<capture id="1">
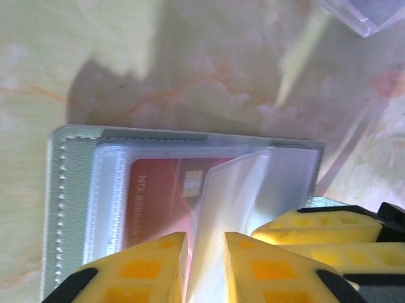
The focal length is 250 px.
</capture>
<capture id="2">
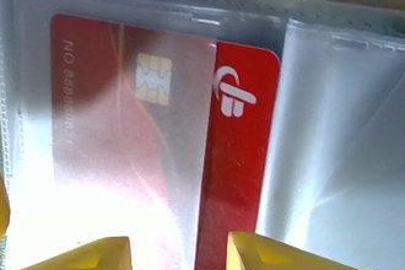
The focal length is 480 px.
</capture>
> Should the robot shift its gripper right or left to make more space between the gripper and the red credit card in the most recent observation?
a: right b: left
b
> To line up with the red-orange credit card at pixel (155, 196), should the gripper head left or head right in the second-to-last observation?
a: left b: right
a
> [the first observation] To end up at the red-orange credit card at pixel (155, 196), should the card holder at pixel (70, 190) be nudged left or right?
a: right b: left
a
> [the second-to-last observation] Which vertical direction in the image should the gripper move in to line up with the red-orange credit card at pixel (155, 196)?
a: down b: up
b
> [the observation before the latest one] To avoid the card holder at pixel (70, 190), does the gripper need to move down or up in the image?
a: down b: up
a
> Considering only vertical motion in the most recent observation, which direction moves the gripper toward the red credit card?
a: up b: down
a
